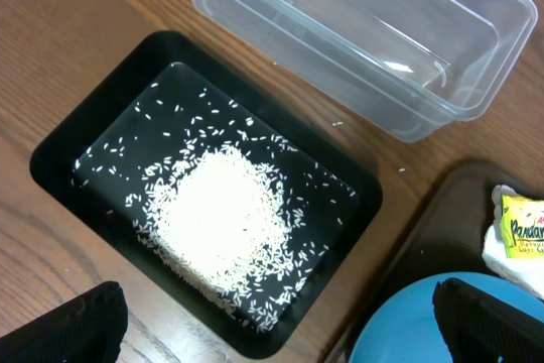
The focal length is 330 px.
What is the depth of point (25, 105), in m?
0.333
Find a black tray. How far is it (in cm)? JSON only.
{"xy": [167, 59], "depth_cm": 34.0}
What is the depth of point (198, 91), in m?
0.342
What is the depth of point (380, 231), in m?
0.322
